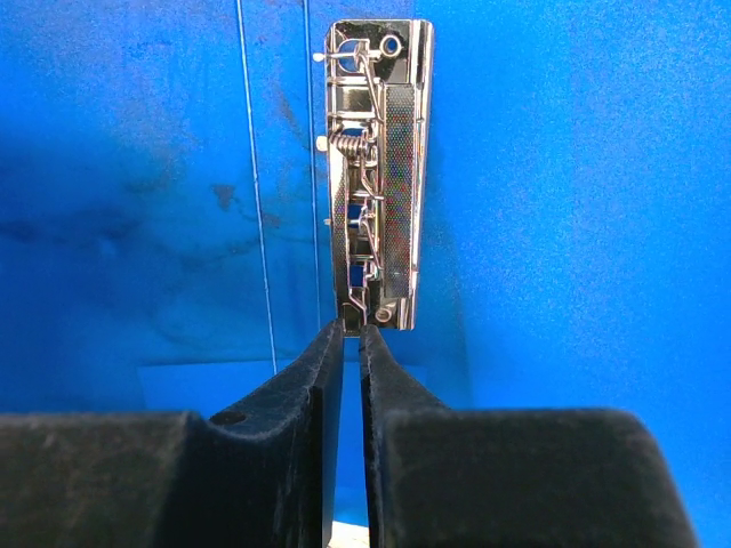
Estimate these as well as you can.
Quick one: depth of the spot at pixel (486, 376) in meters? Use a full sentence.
The distance between the lens and the spot at pixel (486, 376) is 0.185 m.
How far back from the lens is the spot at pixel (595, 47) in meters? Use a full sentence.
The distance between the lens and the spot at pixel (595, 47) is 0.132 m.
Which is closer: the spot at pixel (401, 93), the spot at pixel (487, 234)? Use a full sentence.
Of the spot at pixel (401, 93) and the spot at pixel (487, 234), the camera is closer to the spot at pixel (401, 93).
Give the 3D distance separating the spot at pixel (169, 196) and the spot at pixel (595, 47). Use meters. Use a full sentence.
The spot at pixel (169, 196) and the spot at pixel (595, 47) sit about 0.140 m from each other.
